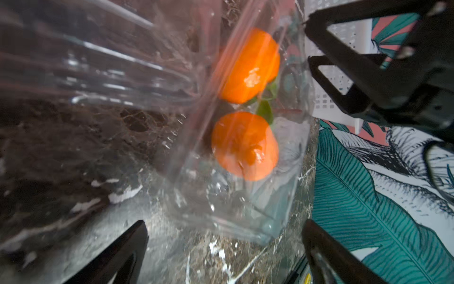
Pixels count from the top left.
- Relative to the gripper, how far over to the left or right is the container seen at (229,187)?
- Right by 0.3 inches
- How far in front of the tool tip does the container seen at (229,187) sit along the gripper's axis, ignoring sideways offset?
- 3.5 inches
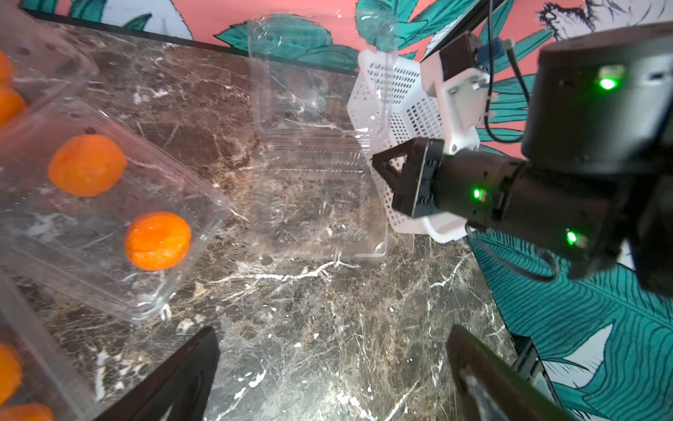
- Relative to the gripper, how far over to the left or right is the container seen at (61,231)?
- Left by 10.5 inches
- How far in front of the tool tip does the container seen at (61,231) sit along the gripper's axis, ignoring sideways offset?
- 5.3 inches
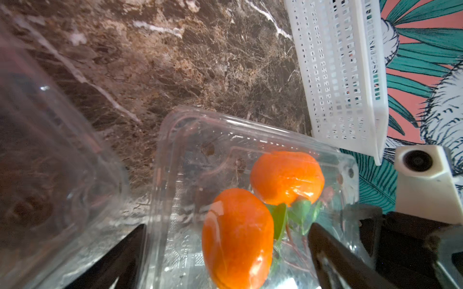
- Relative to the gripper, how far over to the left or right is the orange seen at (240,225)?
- Right by 0.3 inches
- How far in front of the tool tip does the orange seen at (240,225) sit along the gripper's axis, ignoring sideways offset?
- 0.5 inches
